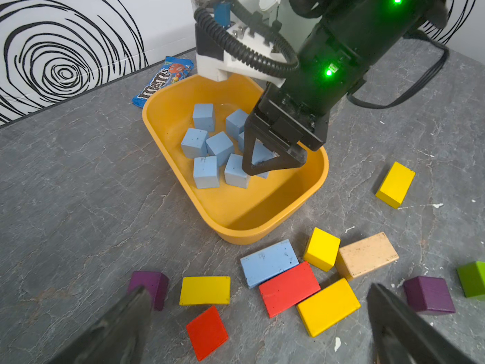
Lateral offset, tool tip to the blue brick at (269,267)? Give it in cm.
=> 1.2 centimetres right
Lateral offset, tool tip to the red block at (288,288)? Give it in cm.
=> 3.2 centimetres right
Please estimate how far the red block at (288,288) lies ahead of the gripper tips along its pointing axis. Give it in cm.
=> about 9.8 centimetres
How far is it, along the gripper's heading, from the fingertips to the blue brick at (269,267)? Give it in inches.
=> about 4.5 inches
